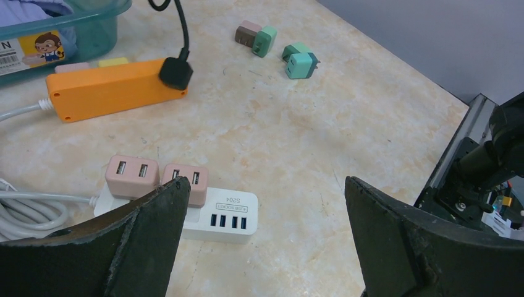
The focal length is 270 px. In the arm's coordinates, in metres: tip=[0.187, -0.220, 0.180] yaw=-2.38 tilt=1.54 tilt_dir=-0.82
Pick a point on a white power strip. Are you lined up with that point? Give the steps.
White power strip: at (222, 222)
Spot straight below the gripper: (230, 264)
Error right in the picture: about -0.014 m
Error up in the picture: about 0.033 m
Picture right, in the arm's axes = (cos(yaw), sin(yaw)) = (cos(-2.38), sin(-2.38)) = (-0.724, -0.690)
Picture up, in the arm's axes = (-sin(yaw), cos(yaw)) = (0.690, -0.724)
Move = error right * picture right + error up * picture up = -0.014 * (-0.724, -0.690) + 0.033 * (0.690, -0.724) = (0.033, -0.014) m
Target = tip + move = (0.187, -0.220) + (0.033, -0.014) = (0.220, -0.234) m
Length of the move = sqrt(0.033^2 + (-0.014)^2) = 0.036 m
Lined up (within 0.02 m)? 0.036 >= 0.02, so no
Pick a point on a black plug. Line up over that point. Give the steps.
Black plug: at (175, 70)
Spot straight below the gripper: (230, 264)
Error right in the picture: about -0.095 m
Error up in the picture: about 0.205 m
Picture right, in the arm's axes = (cos(yaw), sin(yaw)) = (cos(-2.38), sin(-2.38)) = (-0.724, -0.690)
Picture up, in the arm's axes = (-sin(yaw), cos(yaw)) = (0.690, -0.724)
Move = error right * picture right + error up * picture up = -0.095 * (-0.724, -0.690) + 0.205 * (0.690, -0.724) = (0.210, -0.083) m
Target = tip + move = (0.187, -0.220) + (0.210, -0.083) = (0.397, -0.303) m
Length of the move = sqrt(0.210^2 + (-0.083)^2) = 0.226 m
Lined up already (within 0.02 m)? 0.226 >= 0.02, so no
